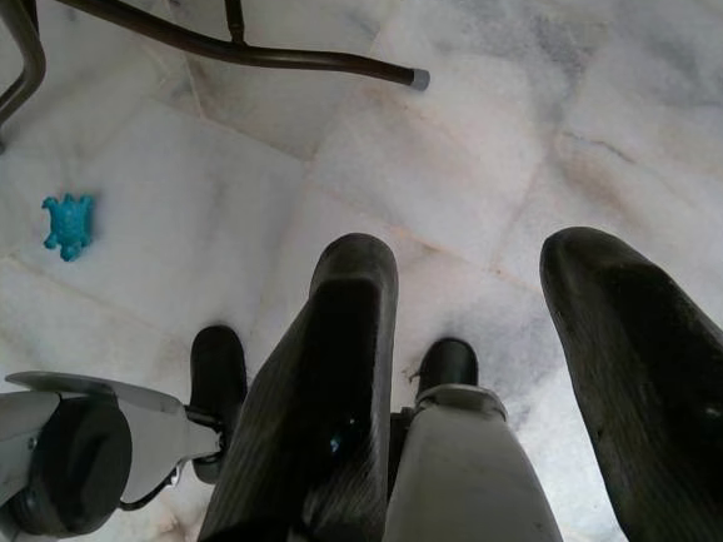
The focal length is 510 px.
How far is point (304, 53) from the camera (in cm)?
55.5
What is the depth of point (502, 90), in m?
0.650
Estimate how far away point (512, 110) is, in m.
0.647
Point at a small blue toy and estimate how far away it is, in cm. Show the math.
Pixel: (66, 225)
Edge pixels: (68, 193), (68, 260)
Apparent span = 260 - 193 = 67 px
True span ~ 8.9 cm
Distance from the camera = focal length * true span / apparent span = 510 * 8.9 / 67 = 67.7 cm
